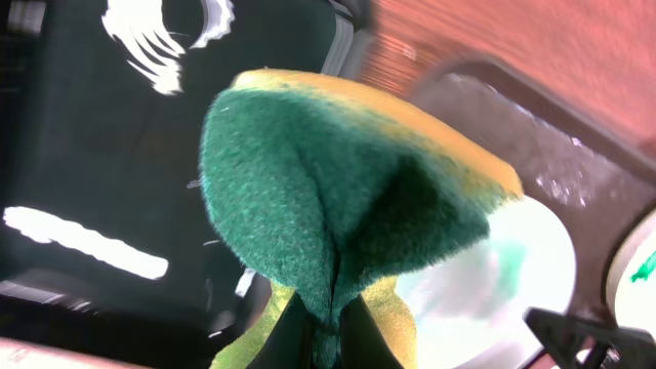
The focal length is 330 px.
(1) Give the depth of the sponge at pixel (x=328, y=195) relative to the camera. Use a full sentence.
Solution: The distance from the camera to the sponge at pixel (x=328, y=195) is 7.9 centimetres.
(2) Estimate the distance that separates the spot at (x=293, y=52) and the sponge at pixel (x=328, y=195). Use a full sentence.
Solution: In the real scene, the spot at (x=293, y=52) and the sponge at pixel (x=328, y=195) are separated by 15.7 centimetres, point to point.
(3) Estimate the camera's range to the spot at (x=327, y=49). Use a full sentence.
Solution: By my estimate, the spot at (x=327, y=49) is 21.2 centimetres from the camera.
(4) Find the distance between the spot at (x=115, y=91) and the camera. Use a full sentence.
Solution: Looking through the camera, the spot at (x=115, y=91) is about 20.2 centimetres away.
